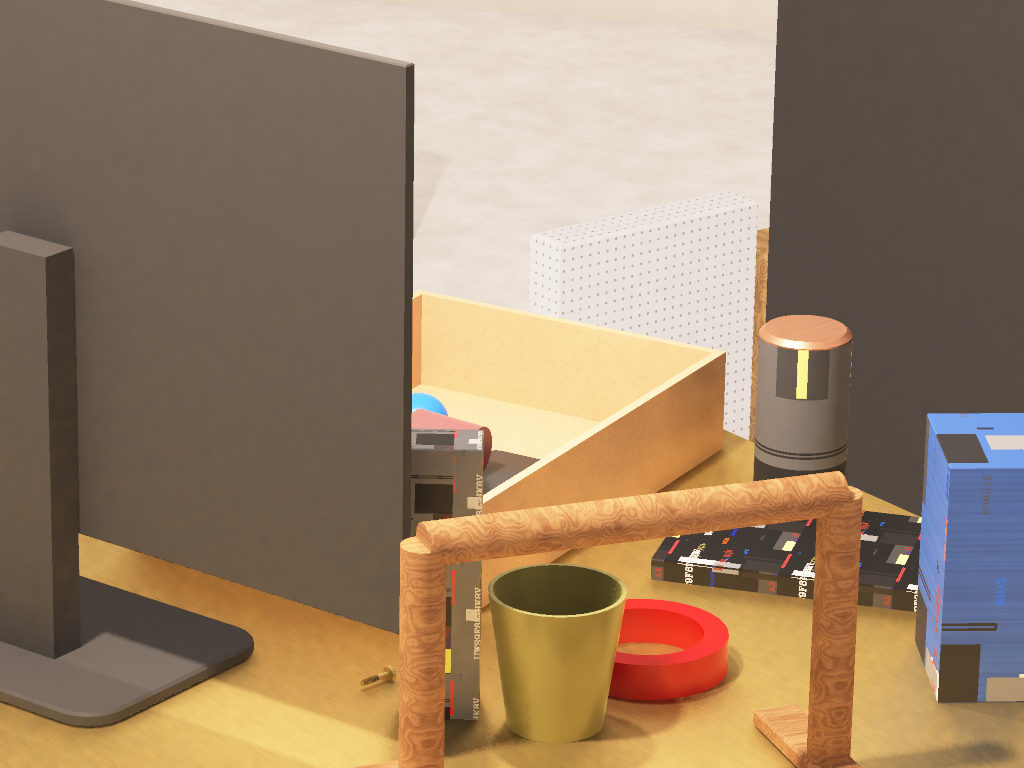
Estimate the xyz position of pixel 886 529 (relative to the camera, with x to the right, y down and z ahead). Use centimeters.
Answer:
(25.8, 10.0, 295.0)

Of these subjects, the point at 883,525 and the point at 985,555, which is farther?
the point at 883,525

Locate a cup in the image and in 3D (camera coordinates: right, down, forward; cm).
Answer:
(556, 647), at (2.7, 16.1, 261.7)

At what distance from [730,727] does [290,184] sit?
44.9 cm

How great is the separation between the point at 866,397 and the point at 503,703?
955 millimetres

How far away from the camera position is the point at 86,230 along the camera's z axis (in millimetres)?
2649

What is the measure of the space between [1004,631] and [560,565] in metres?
0.284

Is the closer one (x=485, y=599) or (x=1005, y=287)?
(x=485, y=599)

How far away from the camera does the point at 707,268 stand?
471.4 cm

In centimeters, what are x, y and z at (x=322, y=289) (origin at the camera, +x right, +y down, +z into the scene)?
(-11.3, -5.6, 254.4)

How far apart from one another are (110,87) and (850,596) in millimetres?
544

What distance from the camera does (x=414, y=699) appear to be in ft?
8.141

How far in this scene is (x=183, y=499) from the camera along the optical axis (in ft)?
8.731

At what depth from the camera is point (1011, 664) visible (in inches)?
106.64

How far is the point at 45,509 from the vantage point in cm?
270.0

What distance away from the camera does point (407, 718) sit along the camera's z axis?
2.488 m

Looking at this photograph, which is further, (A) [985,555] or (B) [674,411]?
(B) [674,411]

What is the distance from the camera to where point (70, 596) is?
2.731m
